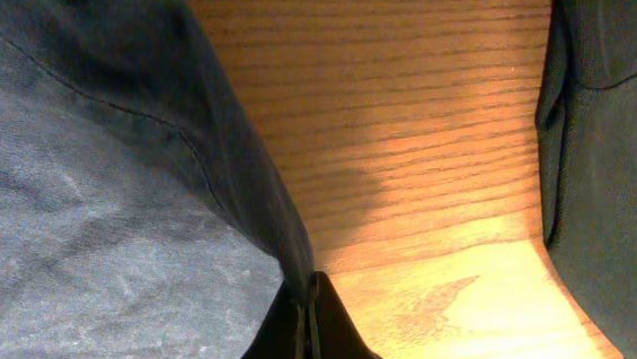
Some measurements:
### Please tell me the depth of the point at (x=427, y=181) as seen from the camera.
Approximately 142 millimeters

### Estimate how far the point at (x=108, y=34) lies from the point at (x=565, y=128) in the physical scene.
Approximately 162 millimeters

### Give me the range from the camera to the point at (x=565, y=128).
Approximately 147 millimeters

